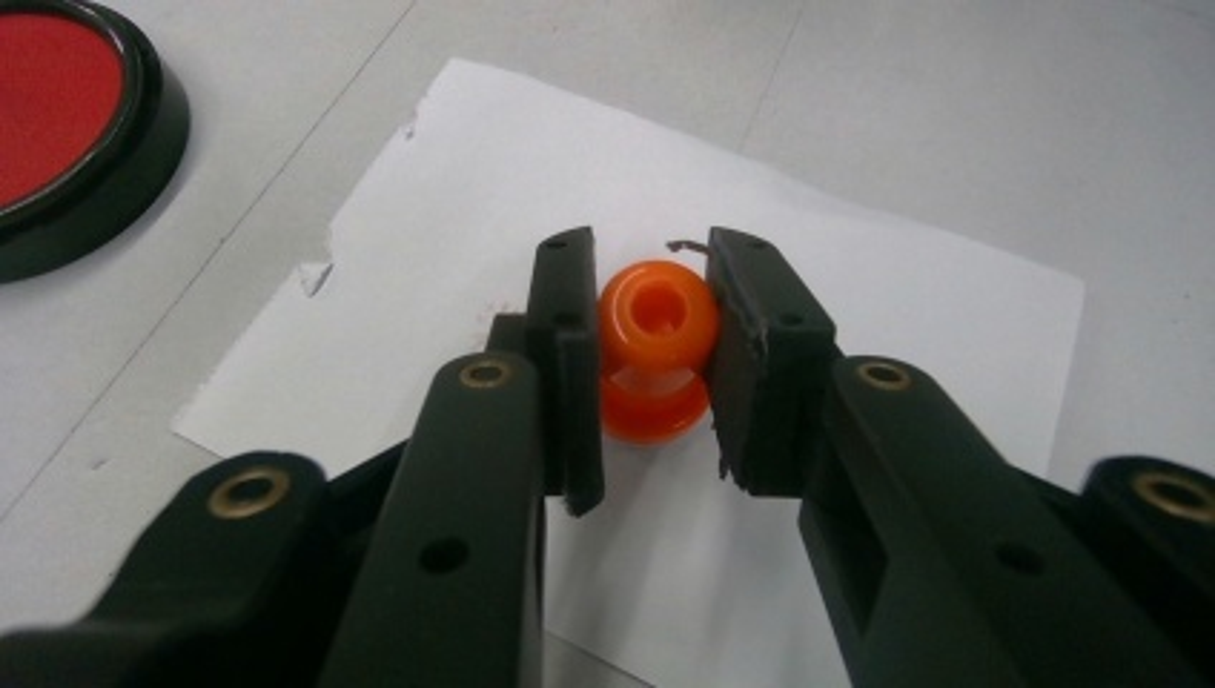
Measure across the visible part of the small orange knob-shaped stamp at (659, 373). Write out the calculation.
Real span ≈ 3.1 cm
Edges: (659, 262), (659, 440)
Apparent span = 440 - 262 = 178 px
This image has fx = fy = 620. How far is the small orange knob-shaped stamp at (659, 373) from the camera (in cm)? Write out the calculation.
Distance = focal length × real span / apparent span = 620 × 3.1 / 178 = 10.8 cm
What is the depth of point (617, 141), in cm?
14.2
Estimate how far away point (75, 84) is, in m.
0.130
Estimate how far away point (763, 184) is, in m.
0.138
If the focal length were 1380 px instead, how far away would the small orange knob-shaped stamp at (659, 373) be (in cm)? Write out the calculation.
Distance = focal length × real span / apparent span = 1380 × 3.1 / 178 = 24.0 cm
